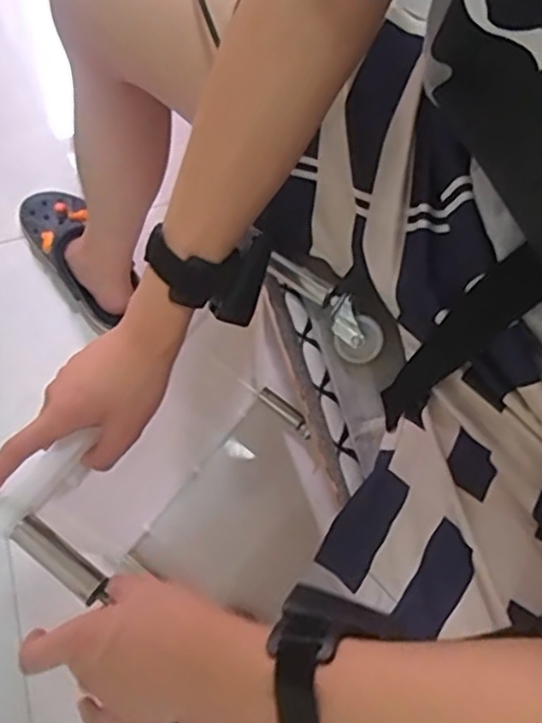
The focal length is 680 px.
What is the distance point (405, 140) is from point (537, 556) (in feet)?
0.92

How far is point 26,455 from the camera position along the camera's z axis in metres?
0.47

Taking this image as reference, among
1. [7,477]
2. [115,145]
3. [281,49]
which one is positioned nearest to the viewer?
[281,49]

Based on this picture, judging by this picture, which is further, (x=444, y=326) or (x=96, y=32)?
(x=96, y=32)

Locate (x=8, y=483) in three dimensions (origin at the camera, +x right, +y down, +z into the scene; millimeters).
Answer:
(-181, 83, 482)

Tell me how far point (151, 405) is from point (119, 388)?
27 mm

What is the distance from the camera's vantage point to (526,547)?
15.38 inches

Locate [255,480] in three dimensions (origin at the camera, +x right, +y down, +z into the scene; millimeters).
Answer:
(-28, 214, 1258)

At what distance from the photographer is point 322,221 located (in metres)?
0.53

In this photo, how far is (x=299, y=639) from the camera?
0.35 m

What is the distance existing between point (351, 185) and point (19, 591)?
0.65 m

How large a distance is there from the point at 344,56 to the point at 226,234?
0.425ft

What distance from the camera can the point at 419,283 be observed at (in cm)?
45.9

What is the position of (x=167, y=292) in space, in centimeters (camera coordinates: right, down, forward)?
(-6.9, -4.7, 45.3)

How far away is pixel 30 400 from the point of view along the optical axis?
928mm

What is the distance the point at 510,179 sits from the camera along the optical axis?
1.188 ft

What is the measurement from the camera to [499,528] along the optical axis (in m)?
0.40

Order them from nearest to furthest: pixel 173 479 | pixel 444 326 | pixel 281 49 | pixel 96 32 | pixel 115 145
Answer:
pixel 281 49 → pixel 444 326 → pixel 96 32 → pixel 115 145 → pixel 173 479

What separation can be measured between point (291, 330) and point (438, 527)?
0.21 metres

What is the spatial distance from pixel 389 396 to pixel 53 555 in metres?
0.26

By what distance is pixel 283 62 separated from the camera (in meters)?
0.37

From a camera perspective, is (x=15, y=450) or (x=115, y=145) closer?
(x=15, y=450)
